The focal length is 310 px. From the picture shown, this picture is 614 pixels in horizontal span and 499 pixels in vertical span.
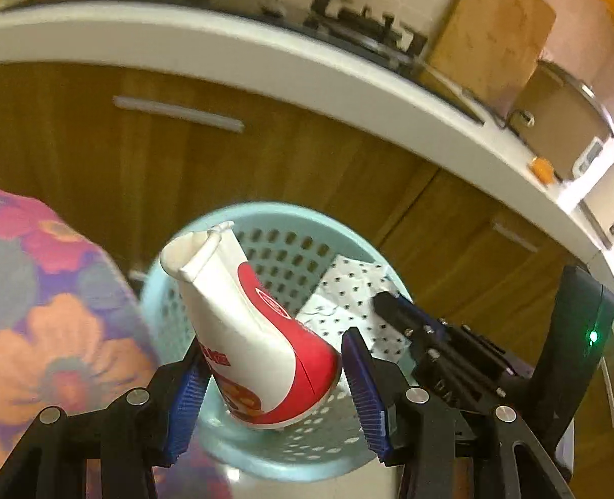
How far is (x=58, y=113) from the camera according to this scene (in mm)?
256

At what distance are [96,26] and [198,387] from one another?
31.4 cm

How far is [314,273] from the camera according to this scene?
15.47 inches

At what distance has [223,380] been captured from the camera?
0.094 meters

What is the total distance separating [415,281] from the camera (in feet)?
1.678

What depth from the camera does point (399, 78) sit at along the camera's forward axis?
0.313 metres

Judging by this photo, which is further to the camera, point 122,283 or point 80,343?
point 122,283

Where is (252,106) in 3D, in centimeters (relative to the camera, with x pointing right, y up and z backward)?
(-5.2, 14.2, -28.3)

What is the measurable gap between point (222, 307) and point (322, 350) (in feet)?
0.145

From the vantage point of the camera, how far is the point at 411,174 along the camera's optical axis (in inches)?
13.67

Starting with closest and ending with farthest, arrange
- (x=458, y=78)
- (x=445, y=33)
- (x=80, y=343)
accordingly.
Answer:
1. (x=80, y=343)
2. (x=445, y=33)
3. (x=458, y=78)

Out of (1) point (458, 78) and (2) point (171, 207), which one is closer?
(2) point (171, 207)

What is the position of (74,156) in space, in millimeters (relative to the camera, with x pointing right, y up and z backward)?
(-299, 125, -308)

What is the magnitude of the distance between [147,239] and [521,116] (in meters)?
0.815

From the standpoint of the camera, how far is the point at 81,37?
18.6 centimetres

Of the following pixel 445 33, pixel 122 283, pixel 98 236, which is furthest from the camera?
pixel 445 33

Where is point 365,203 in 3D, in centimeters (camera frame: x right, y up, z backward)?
(7.4, 5.7, -38.6)

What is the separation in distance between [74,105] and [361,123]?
1.049 feet

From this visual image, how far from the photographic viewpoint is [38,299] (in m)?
0.128

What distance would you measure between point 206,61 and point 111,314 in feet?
0.732

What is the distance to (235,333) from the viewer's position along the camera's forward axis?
0.278 ft

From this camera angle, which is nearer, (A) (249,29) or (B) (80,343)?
(B) (80,343)

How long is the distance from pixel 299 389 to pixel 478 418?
0.060 m
